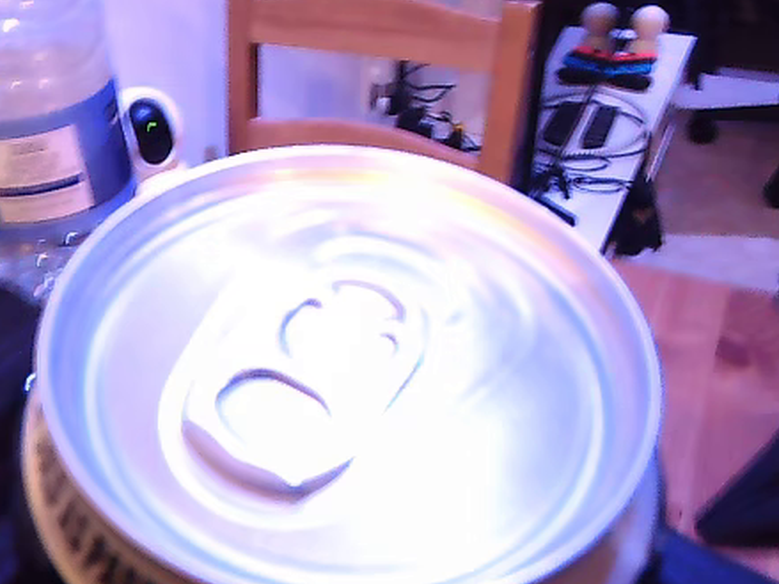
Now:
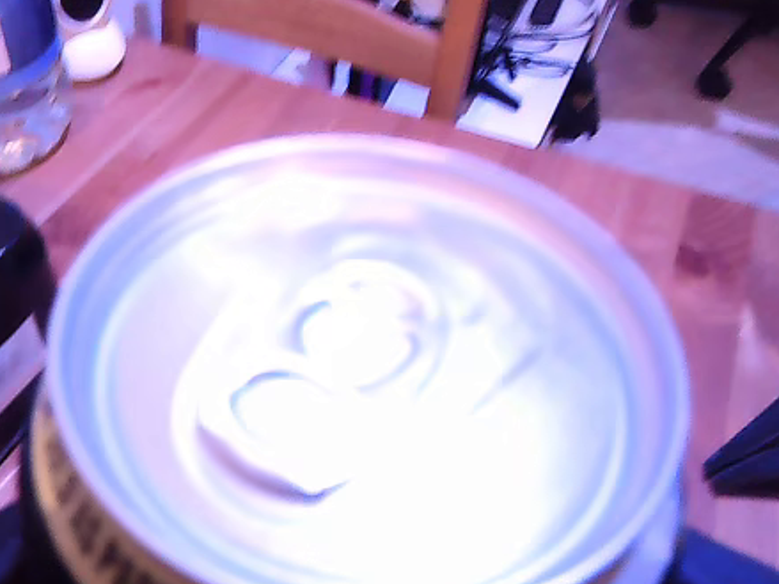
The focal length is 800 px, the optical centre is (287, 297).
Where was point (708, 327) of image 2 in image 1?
[752, 415]
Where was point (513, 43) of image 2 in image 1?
[566, 164]
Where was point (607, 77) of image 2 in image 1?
[671, 193]
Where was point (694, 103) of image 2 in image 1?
[764, 214]
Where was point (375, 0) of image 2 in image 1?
[427, 134]
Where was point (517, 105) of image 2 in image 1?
[572, 222]
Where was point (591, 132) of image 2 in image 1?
[655, 246]
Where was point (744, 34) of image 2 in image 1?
out of view
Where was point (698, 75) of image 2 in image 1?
[765, 187]
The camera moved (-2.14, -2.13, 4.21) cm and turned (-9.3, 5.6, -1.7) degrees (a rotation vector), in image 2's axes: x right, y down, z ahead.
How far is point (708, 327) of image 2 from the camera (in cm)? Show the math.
In image 1: (752, 415)
Lens distortion: small
Corrected for the turn = (752, 415) rotated by (9.3, -5.6, 1.7) degrees = (647, 293)
Disparity in x = 647 - 708 = -61 px
Pixels from centre = 647 - 287 = 360 px
Depth = (focal length * move right - pixels from centre * move ahead) / disparity = (800 * (-2.14) - 360 * 4.21) / (-61) = (-1712 - 1515.6) / (-61) = -3227.6 / (-61) = 52.9 cm
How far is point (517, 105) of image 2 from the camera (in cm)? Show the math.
In image 1: (572, 222)
Lens distortion: small
Corrected for the turn = (572, 222) rotated by (9.3, -5.6, 1.7) degrees = (497, 99)
Disparity in x = 497 - 517 = -20 px
Pixels from centre = 497 - 287 = 210 px
Depth = (focal length * move right - pixels from centre * move ahead) / disparity = (800 * (-2.14) - 210 * 4.21) / (-20) = (-1712 - 884.1) / (-20) = -2596.1 / (-20) = 129.8 cm
